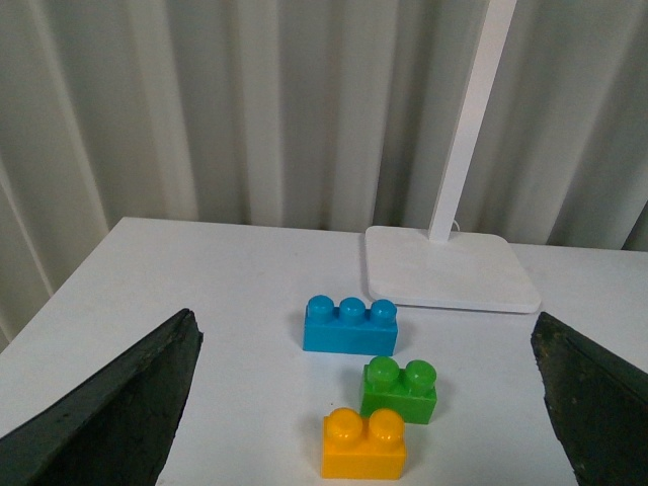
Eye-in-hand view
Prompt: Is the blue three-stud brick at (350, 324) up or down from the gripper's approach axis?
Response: down

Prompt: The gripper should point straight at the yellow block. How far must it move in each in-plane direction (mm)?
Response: 21 to the right, 210 down

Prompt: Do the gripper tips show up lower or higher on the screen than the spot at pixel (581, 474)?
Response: higher

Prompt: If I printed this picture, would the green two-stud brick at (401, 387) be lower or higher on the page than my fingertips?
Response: lower

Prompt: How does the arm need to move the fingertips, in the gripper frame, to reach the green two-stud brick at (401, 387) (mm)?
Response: 58 to the right, 211 down, 163 forward

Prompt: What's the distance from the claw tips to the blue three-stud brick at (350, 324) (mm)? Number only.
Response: 310

